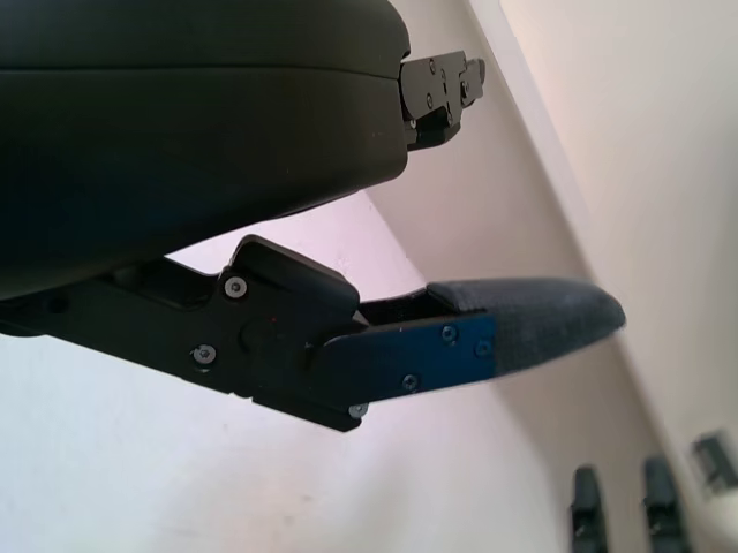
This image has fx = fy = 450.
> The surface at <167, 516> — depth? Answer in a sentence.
That's 0.223 meters.
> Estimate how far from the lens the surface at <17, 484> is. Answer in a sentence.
That's 0.182 meters.
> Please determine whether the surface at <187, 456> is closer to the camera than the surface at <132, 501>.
No.
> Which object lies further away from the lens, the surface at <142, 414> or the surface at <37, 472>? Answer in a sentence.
The surface at <142, 414> lies farther out.
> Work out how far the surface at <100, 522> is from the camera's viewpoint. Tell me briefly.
0.198 meters from the camera.
